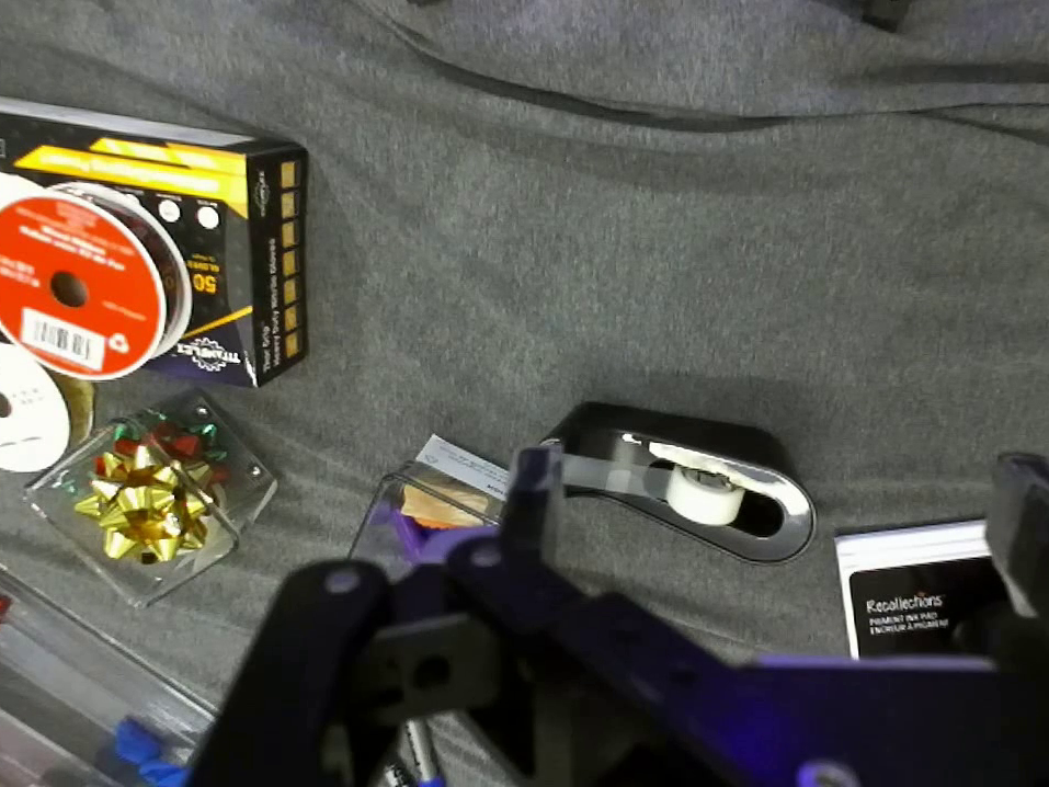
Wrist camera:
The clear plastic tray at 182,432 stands 3 inches high.
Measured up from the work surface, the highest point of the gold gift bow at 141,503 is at 4 inches.
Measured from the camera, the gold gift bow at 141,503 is 18 inches away.
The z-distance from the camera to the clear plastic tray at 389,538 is 20 inches.
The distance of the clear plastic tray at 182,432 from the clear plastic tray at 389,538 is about 6 inches.
